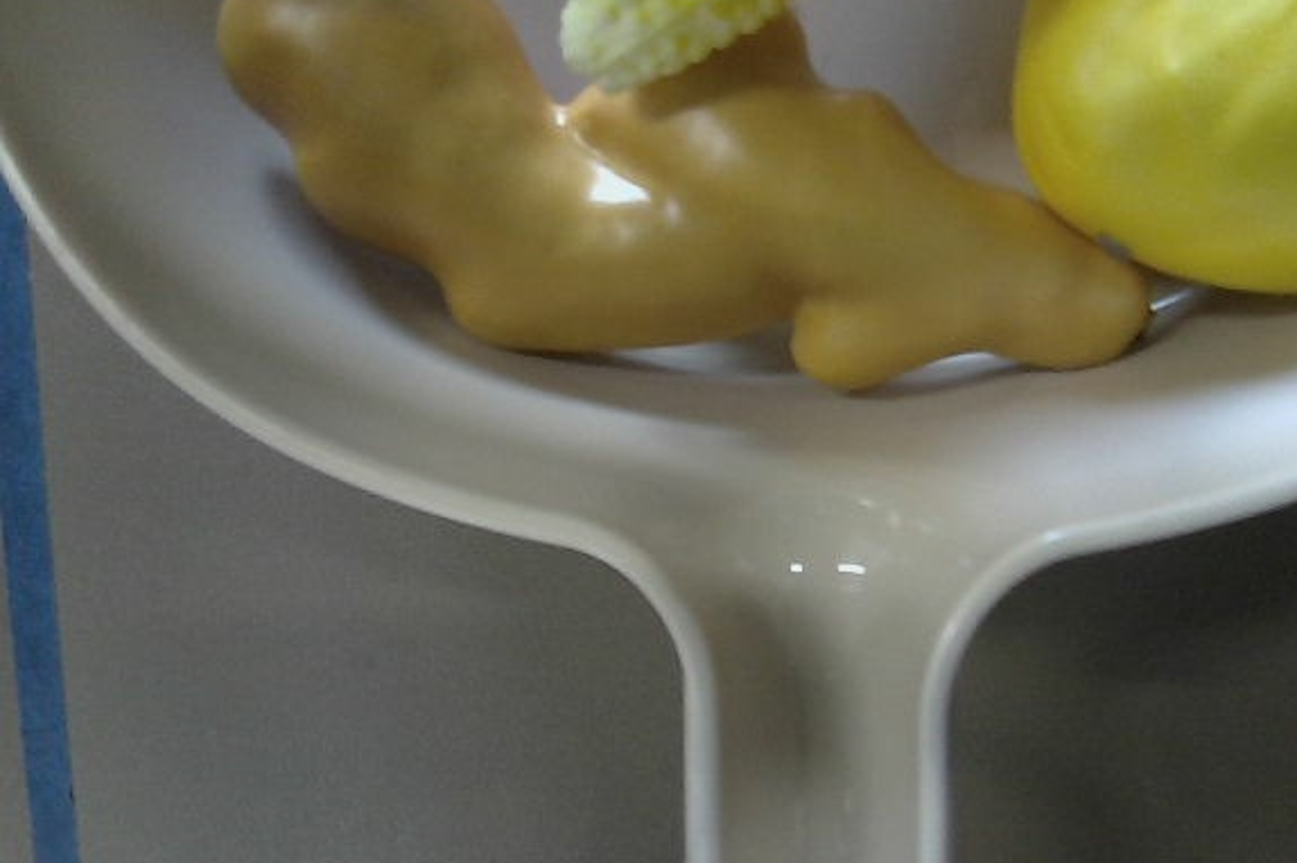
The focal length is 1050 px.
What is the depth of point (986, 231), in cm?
14.0
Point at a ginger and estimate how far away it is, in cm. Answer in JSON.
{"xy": [715, 202], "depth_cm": 13.4}
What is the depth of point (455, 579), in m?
0.189
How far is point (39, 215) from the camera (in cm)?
12.7
